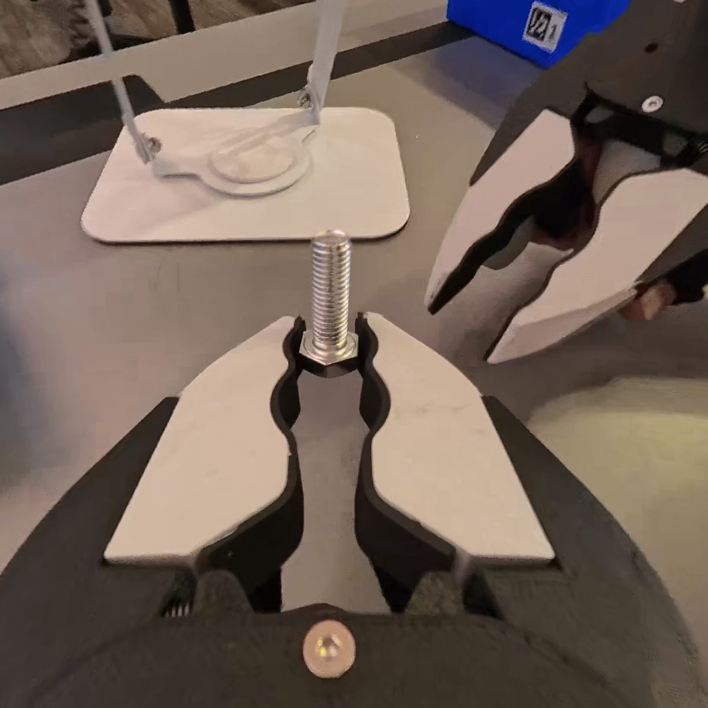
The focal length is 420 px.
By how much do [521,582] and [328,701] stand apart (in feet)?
0.103

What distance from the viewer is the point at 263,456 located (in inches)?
3.05

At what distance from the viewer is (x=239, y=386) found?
0.309 ft

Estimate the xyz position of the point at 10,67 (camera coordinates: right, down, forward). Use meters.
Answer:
(-1.648, -1.370, 1.927)

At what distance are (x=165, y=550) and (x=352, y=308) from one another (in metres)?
0.198

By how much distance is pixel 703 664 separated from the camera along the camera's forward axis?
0.160 meters

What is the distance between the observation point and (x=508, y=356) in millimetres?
174

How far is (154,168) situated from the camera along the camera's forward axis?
0.997 ft

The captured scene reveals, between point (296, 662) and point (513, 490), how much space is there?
0.045m

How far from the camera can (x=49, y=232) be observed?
27.6 cm

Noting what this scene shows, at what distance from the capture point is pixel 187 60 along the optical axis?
427mm

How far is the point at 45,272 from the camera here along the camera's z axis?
256 millimetres

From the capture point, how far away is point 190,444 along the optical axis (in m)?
0.079

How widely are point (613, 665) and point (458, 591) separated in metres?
0.019

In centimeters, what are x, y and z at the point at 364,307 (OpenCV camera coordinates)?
(0.5, -2.7, 25.0)

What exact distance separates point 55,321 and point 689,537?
33.3 cm

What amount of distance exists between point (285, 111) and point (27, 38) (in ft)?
9.167

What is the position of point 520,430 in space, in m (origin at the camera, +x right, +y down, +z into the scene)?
(0.033, 0.015, 0.087)
